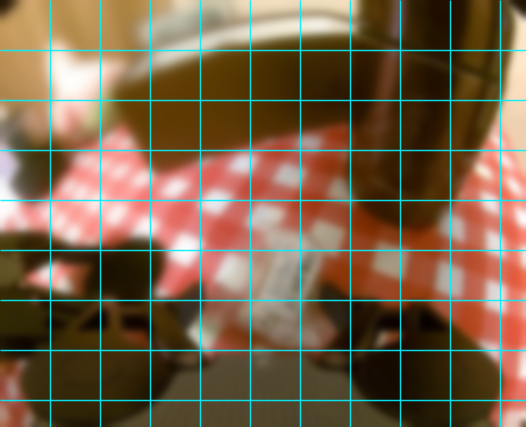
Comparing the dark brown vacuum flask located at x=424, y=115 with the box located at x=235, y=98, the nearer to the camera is the dark brown vacuum flask.
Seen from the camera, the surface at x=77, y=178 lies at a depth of 303mm.
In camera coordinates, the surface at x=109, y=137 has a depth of 350mm.
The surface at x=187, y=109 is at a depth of 210mm.
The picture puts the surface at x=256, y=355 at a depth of 59mm.
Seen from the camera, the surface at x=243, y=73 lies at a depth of 194mm.
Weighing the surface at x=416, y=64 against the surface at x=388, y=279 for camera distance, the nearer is the surface at x=416, y=64.
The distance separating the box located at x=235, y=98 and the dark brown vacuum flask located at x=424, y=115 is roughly 172mm.
